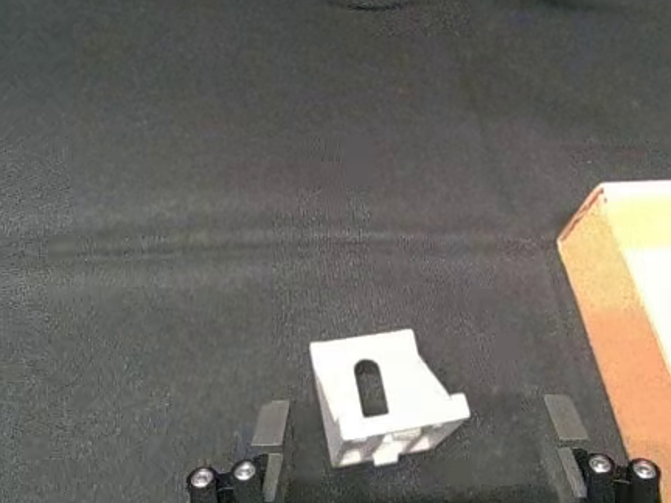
<question>Answer this for the image: pixel x=573, y=44 closer to the camera than pixel x=221, y=328? (Y/N)</question>
<answer>N</answer>
<question>Answer this for the image: pixel x=504, y=303 closer to the camera than pixel x=121, y=478? (Y/N)</question>
<answer>N</answer>
<question>Camera distance of the angle iron at pixel x=382, y=399?</question>
<answer>Around 20.6cm</answer>
<question>Estimate how far from the lens pixel x=98, y=443 is.</question>
<answer>Around 19.0cm</answer>
<question>What's the z-distance of pixel x=312, y=440 from the camera?</question>
<answer>Around 19.7cm</answer>
